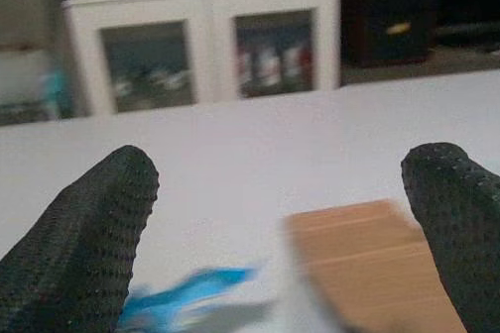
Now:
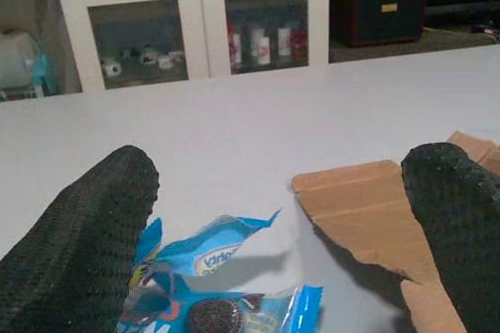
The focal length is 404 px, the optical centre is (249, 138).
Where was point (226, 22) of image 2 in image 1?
[234, 43]
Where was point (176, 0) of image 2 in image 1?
[184, 22]
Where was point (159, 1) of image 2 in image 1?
[168, 23]
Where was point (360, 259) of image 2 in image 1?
[349, 319]
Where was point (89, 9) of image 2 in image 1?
[100, 30]
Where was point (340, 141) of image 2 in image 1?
[341, 175]
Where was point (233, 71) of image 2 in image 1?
[241, 92]
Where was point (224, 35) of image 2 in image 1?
[232, 57]
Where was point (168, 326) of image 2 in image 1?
out of view
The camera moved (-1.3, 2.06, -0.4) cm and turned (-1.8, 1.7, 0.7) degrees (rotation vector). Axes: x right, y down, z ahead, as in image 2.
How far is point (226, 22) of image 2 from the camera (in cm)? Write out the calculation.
Match in image 1: (234, 43)
Lens distortion: small
Corrected for the turn = (234, 43) rotated by (1.8, -1.7, -0.7) degrees = (221, 30)
Parallax in y = 30 - 22 = 8 px, too small to triangulate
Depth ~ 109.5 cm
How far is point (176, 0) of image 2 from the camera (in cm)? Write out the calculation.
Match in image 1: (184, 22)
Lens distortion: small
Corrected for the turn = (184, 22) rotated by (1.8, -1.7, -0.7) degrees = (169, 8)
Parallax in y = 8 - 0 = 8 px, too small to triangulate
Depth ~ 105.4 cm
